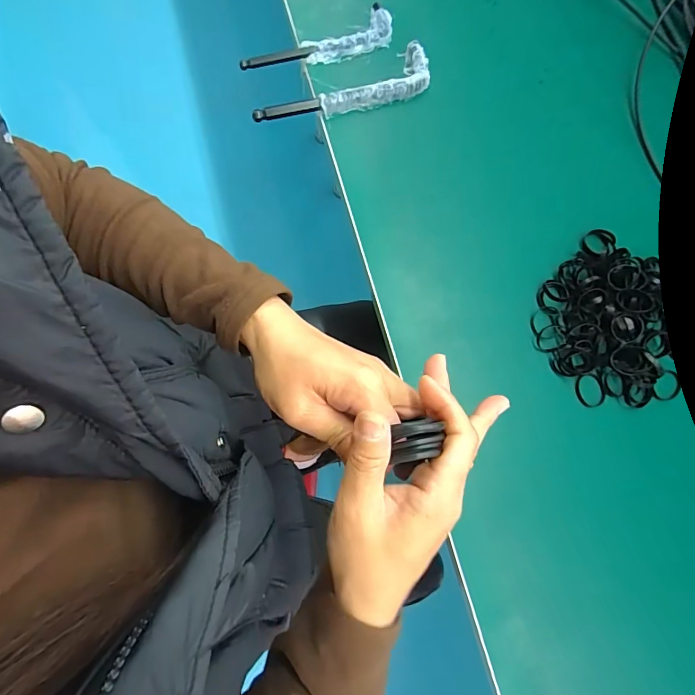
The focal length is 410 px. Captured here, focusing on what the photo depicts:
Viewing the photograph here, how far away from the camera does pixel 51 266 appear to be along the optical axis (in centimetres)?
10.6

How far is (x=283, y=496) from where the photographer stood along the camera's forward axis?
0.42 meters

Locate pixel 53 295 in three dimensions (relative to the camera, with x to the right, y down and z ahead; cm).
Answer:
(-7.6, -1.3, 10.7)

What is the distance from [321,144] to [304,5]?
81.7cm

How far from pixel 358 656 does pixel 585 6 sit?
633 millimetres

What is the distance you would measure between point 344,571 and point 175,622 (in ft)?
0.29

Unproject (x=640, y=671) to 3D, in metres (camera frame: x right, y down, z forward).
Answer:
(0.233, 0.258, 0.330)

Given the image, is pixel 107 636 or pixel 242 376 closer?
pixel 107 636

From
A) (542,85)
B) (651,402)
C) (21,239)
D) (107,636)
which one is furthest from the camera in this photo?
(542,85)

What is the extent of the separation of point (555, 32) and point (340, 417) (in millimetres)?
477

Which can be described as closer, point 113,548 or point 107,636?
point 107,636

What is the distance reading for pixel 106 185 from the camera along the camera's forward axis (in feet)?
0.97

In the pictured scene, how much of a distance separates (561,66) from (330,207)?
829 mm

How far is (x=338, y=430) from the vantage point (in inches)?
9.56

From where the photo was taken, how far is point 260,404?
0.43 metres

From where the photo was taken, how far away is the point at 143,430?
0.14 meters

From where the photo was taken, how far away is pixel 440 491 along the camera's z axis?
218mm

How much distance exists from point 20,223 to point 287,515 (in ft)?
1.21

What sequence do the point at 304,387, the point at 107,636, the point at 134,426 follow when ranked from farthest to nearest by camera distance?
the point at 304,387, the point at 107,636, the point at 134,426

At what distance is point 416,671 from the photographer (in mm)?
1249

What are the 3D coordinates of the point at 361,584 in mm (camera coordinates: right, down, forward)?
(7, 120, 210)

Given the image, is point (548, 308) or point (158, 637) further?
point (548, 308)

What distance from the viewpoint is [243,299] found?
253 millimetres
